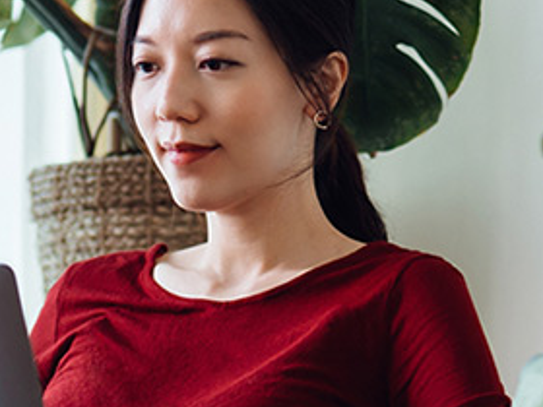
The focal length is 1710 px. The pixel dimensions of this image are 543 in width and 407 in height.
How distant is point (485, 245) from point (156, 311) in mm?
605

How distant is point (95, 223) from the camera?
208 cm

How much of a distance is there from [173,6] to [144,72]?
0.26 ft

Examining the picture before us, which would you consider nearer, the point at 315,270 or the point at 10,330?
the point at 10,330

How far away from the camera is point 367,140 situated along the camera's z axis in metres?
2.03

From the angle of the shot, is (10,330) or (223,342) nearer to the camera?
(10,330)

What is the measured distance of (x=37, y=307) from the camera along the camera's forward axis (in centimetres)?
247

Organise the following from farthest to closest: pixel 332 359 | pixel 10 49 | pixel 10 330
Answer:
pixel 10 49 > pixel 332 359 > pixel 10 330

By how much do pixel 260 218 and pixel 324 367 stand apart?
20 cm

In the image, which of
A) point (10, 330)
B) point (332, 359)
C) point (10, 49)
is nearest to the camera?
point (10, 330)

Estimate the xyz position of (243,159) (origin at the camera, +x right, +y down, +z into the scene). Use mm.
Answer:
(-26, -41, 1628)

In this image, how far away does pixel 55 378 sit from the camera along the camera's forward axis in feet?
5.54

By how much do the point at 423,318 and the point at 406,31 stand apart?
59 centimetres

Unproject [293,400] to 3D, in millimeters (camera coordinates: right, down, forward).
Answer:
(20, 172, 1503)

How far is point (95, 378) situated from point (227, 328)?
133 mm

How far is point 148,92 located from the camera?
1.66 metres

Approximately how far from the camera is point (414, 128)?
203 centimetres

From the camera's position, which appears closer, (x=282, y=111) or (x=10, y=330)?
(x=10, y=330)

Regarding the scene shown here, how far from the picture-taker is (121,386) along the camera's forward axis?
160 cm

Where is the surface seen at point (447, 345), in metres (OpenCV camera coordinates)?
(0.15, 0.12, 1.48)

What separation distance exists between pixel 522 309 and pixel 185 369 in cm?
62

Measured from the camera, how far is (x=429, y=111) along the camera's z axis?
2031 millimetres

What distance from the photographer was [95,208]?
2.08 metres
